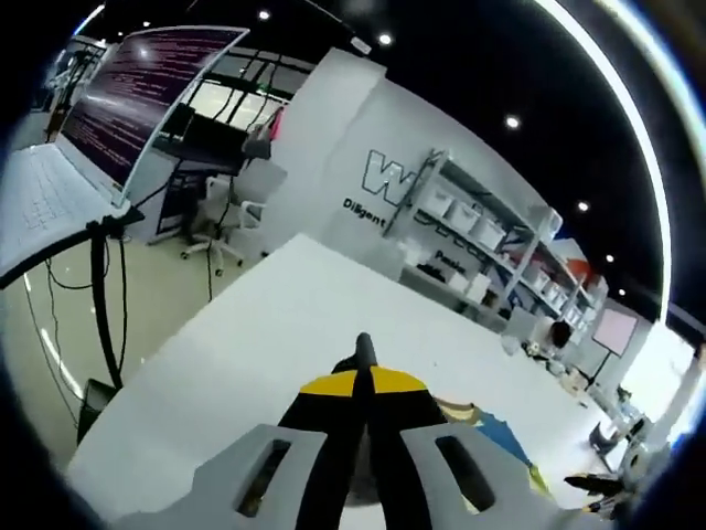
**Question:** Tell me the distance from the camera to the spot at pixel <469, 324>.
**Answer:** 107 centimetres

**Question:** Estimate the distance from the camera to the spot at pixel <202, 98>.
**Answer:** 232 centimetres

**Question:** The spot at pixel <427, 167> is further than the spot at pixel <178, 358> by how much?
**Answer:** 225 centimetres

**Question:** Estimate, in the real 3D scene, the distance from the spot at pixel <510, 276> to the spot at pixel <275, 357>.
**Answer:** 343 centimetres

